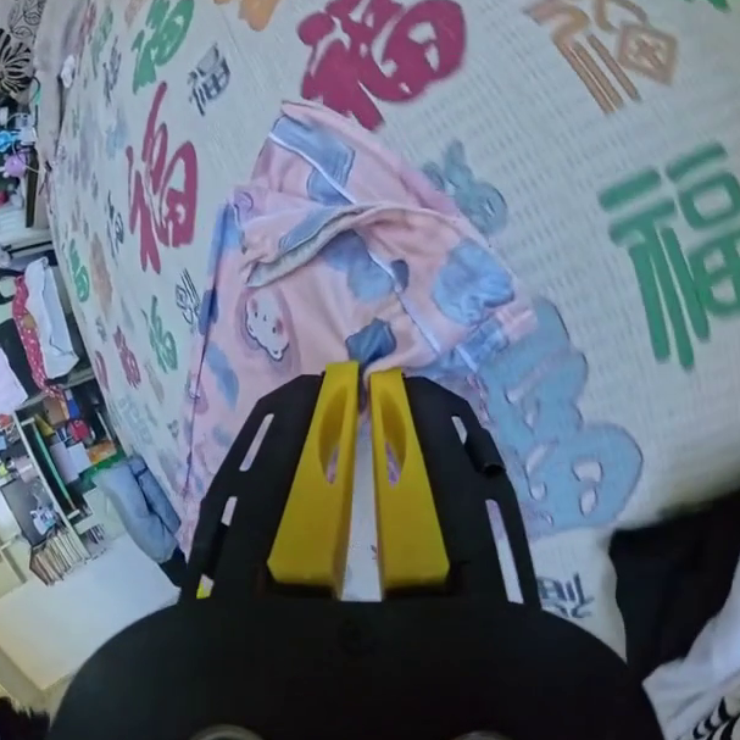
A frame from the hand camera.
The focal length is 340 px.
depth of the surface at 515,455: 19 centimetres.
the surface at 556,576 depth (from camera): 20 centimetres.
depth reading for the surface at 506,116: 13 centimetres.
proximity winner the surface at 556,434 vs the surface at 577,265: The surface at 577,265.
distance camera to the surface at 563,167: 13 centimetres.
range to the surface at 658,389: 13 centimetres.
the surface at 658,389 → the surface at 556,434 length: 6 centimetres.
